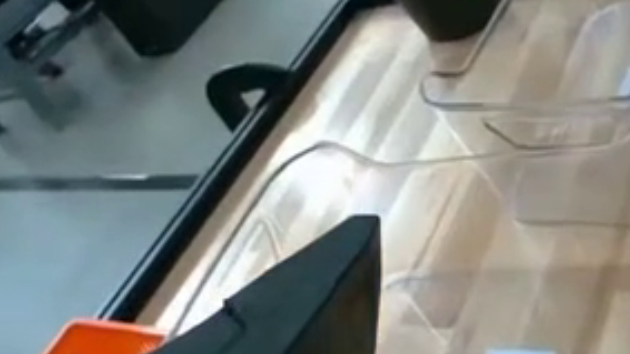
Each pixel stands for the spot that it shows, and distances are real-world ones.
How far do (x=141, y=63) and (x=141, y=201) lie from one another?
4.640 feet

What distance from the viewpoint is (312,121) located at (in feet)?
2.297

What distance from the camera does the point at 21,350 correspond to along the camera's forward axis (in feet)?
8.394

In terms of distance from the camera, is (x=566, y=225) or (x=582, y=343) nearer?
(x=582, y=343)

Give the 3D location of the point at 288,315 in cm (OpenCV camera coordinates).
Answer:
(-0.2, 1.4, 7.5)

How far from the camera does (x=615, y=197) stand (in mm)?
426

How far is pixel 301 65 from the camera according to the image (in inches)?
29.82

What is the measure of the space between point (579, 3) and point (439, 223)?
10.30 inches

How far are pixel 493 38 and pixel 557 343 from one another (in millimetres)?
338

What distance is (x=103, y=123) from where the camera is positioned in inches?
146.78

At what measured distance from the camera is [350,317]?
87mm

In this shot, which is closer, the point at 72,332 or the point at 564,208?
the point at 564,208

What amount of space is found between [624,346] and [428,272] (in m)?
0.145

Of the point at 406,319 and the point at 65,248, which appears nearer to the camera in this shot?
the point at 406,319

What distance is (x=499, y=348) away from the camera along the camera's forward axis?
1.308 ft

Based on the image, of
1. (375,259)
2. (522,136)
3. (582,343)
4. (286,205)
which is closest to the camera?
(375,259)

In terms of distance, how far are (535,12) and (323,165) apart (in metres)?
0.239

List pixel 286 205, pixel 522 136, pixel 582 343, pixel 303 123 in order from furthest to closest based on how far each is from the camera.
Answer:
1. pixel 303 123
2. pixel 286 205
3. pixel 522 136
4. pixel 582 343

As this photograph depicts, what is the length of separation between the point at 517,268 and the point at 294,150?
0.292 meters

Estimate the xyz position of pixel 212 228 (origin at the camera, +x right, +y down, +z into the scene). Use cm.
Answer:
(-8.3, 4.3, 65.1)

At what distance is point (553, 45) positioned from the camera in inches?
22.87

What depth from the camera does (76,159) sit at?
3.548 metres

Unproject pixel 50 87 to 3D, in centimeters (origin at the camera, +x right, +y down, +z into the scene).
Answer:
(-149.8, -52.9, 454.3)
